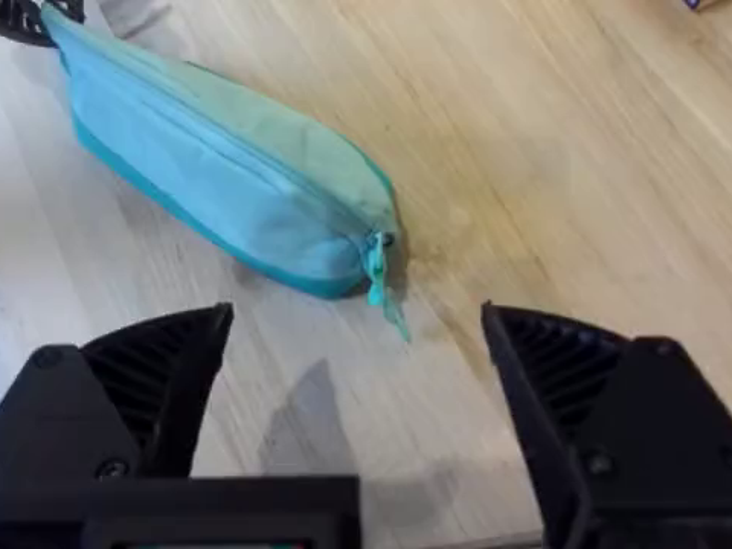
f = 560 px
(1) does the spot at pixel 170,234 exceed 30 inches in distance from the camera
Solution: No.
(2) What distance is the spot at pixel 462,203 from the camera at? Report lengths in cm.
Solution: 32.3 centimetres.
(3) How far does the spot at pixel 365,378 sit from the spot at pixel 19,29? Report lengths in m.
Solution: 0.256 metres.
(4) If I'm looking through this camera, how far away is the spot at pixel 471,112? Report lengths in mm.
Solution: 336 millimetres.
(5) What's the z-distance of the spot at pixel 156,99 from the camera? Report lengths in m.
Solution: 0.254 metres.
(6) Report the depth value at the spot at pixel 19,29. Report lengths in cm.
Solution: 28.0 centimetres.
